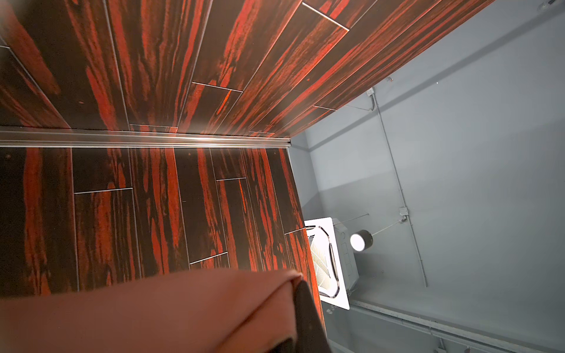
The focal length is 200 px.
**Question:** How far does the surface at (310, 259) lie from the point of view of this shot (centimetres)? Return JSON.
**Answer:** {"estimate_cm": 82.6}

**Question:** Checking: how far is the surface at (243, 71) from my camera right now (centimetres)? Return JSON.
**Answer:** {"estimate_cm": 40.2}

**Question:** Please tell me the depth of the surface at (421, 222) as seen from the camera. Give it in centimetres. Return JSON.
**Answer:** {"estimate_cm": 237.3}

**Question:** What distance separates the surface at (434, 154) from the camera (centimetres)? Return JSON.
**Answer:** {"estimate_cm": 218.9}

**Question:** camera distance: the surface at (267, 31) less than the surface at (182, 248)? Return JSON.
**Answer:** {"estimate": true}

**Question:** the surface at (83, 82) further than 70cm from cam
Return JSON.
**Answer:** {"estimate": false}

**Question:** How much distance lies between the surface at (434, 154) and the surface at (421, 222), point to point (centimetres)? Return JSON.
**Answer:** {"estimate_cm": 75.7}

